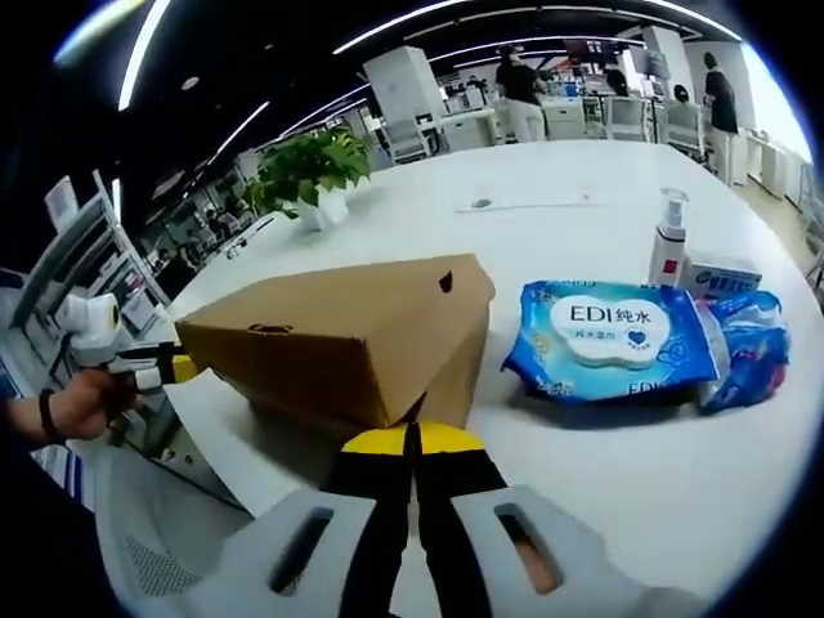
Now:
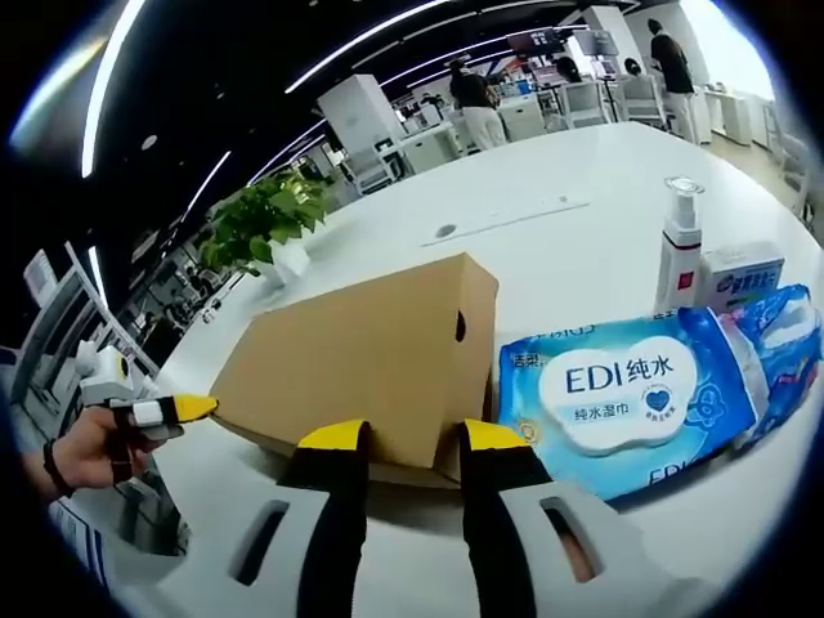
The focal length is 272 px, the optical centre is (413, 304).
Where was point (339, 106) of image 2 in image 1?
[384, 73]
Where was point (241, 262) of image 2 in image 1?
[282, 202]
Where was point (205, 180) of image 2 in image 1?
[238, 127]
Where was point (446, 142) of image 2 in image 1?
[485, 127]
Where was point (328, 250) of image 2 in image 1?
[365, 206]
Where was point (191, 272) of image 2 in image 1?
[210, 214]
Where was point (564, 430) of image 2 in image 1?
[567, 343]
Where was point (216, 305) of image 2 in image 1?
[242, 243]
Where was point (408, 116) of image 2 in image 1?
[452, 95]
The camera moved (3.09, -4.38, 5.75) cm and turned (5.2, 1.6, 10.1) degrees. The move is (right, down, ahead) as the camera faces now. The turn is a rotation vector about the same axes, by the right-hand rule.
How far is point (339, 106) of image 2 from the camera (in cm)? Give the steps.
Same point in image 1: (384, 73)
Lens distortion: too large to triangulate
Depth by eye ≈ 385.0 cm
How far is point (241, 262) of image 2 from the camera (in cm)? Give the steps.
Same point in image 1: (282, 202)
Lens distortion: too large to triangulate
Depth by eye ≈ 57.8 cm
